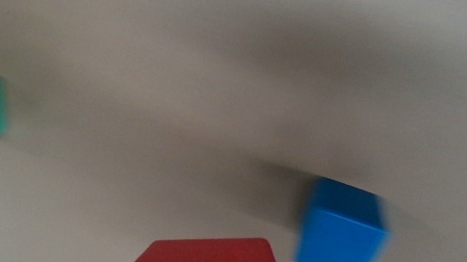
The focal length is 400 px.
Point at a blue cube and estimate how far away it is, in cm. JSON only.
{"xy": [344, 233], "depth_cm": 26.9}
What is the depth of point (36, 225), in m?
0.39
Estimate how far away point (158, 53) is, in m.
0.29
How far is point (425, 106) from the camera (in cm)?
26.8
